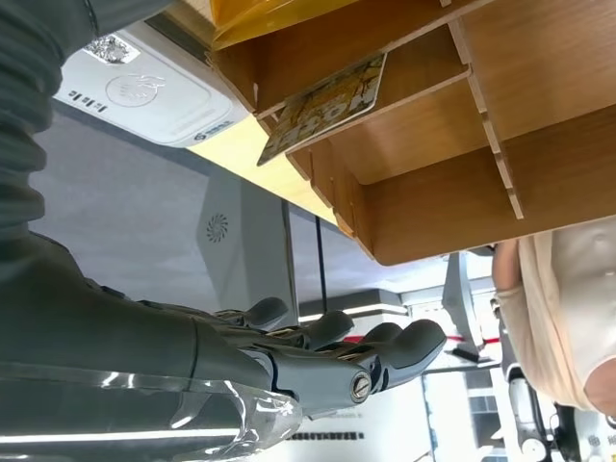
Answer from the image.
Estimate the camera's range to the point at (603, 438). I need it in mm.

1508

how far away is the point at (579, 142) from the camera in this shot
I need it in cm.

23.8

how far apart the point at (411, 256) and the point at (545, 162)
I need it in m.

0.100

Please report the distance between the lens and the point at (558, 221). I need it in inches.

9.2

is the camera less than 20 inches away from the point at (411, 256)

Yes

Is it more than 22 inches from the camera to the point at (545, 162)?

No

